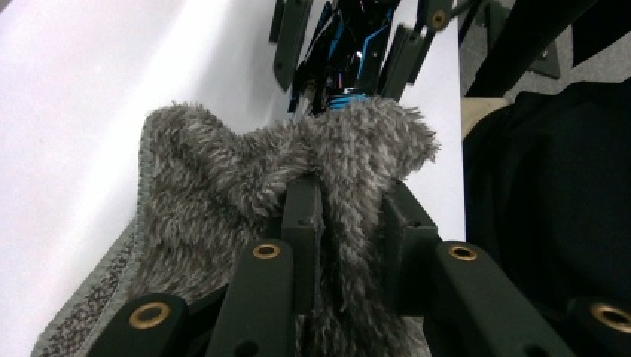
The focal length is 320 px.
(1) Which one is closer up, the spot at (149, 37) or the spot at (393, 128)?
Solution: the spot at (393, 128)
(2) The spot at (466, 148) or the fuzzy grey cloth at (223, 179): which one is nearer the camera?
Solution: the fuzzy grey cloth at (223, 179)
(3) How far is the spot at (585, 217) from where the picture was taken? (Unit: centimetres)
Solution: 24.1 cm
(4) In this picture, how far from the camera is the spot at (95, 268)? (Unit: centimetres)
Solution: 14.4 cm
